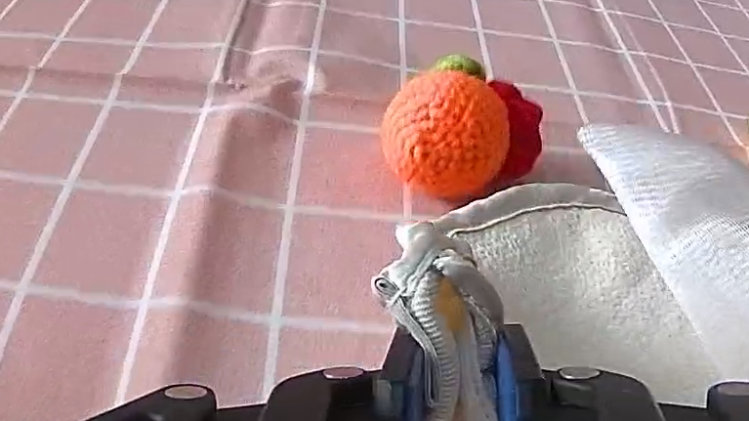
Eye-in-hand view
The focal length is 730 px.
To sit at the horizontal centre of the frame, the pink checked cloth at [27, 149] should move right.
Which way the orange crocheted fruit at [445, 123] moves to reach the pink checked cloth at [27, 149], left or right in the image: left.
